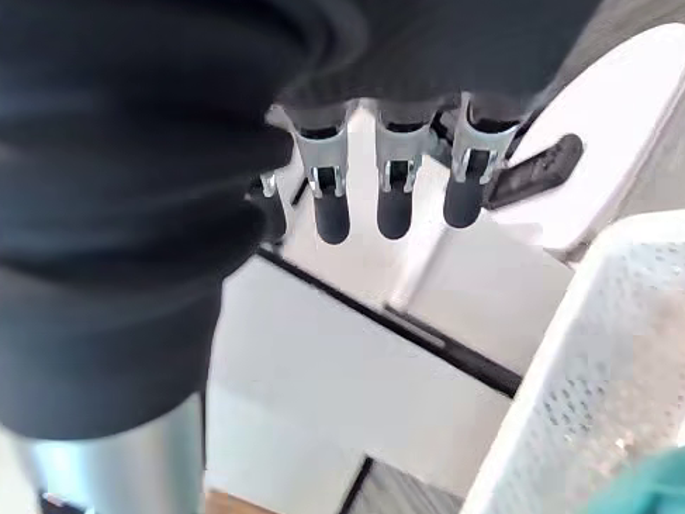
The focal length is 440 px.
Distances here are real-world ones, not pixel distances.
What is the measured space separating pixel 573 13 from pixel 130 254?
7.8 cm

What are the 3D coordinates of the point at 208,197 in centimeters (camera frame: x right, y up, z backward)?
(-2.0, 0.9, -6.9)

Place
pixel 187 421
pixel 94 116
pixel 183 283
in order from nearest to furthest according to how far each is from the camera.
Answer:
pixel 94 116 < pixel 183 283 < pixel 187 421

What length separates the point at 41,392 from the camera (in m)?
0.083

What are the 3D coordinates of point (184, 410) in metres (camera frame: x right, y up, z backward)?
(-0.037, -0.036, -0.101)

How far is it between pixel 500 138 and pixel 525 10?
78 mm

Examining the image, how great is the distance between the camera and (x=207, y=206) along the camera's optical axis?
0.231 ft

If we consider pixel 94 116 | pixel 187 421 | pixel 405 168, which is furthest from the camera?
pixel 405 168

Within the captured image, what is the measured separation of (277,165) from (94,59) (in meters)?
0.030

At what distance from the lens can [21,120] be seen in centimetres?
5.1

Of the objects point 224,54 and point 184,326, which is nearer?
point 224,54

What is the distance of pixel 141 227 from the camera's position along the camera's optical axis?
67 mm

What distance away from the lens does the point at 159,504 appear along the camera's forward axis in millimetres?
106

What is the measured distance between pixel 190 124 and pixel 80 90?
0.012 m

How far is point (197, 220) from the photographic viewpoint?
0.230 ft

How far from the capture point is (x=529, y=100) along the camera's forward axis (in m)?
0.091

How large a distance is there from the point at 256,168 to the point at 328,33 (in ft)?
0.070

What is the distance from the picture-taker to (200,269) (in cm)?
7.4

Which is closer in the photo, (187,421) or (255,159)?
(255,159)

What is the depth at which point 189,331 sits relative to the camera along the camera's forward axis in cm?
9.1

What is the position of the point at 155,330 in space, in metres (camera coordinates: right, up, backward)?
(-0.036, -0.014, -0.084)

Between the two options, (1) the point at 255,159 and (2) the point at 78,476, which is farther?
(2) the point at 78,476
